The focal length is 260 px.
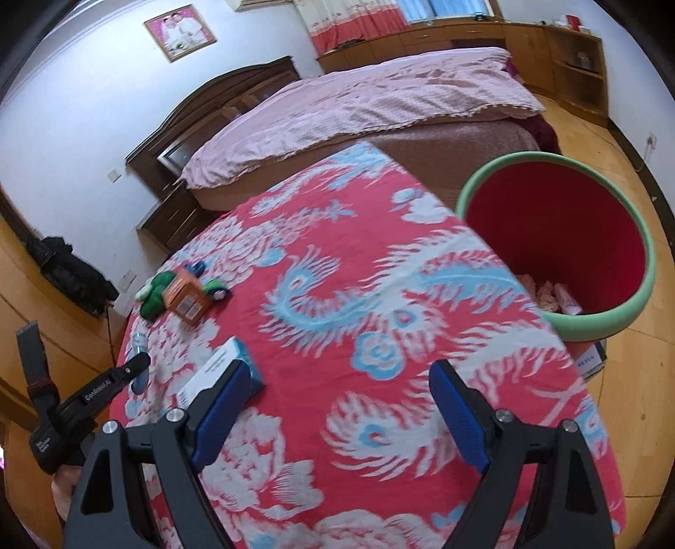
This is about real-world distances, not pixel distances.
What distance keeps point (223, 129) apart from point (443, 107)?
1829 mm

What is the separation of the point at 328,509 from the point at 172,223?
185.2cm

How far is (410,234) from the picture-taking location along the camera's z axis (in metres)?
0.21

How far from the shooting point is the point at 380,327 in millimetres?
176

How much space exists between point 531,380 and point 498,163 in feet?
0.88

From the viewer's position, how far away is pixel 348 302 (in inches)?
7.88

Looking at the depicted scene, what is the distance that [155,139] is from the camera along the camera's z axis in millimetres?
1367

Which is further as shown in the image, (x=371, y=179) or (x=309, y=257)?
(x=371, y=179)

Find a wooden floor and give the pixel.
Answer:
[625,414]

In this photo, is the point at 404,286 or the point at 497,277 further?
the point at 404,286

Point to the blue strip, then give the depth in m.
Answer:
[138, 343], 0.232 m

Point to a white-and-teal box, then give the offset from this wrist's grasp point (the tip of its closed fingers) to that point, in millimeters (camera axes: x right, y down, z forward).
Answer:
(213, 367), offset (-107, 26, 66)

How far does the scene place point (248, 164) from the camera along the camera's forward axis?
3.315ft

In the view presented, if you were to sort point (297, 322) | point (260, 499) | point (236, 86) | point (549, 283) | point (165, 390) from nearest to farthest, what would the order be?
point (260, 499)
point (297, 322)
point (165, 390)
point (549, 283)
point (236, 86)

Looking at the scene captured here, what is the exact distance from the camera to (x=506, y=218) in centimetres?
30.0

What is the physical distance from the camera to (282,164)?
2.933 ft

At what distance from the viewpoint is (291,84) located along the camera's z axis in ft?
6.17

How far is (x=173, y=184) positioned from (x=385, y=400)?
196.6cm

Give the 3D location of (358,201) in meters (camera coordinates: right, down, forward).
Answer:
(0.022, -0.103, 0.277)

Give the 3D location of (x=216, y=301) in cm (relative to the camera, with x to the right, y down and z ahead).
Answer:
(-14.5, 0.9, 28.4)
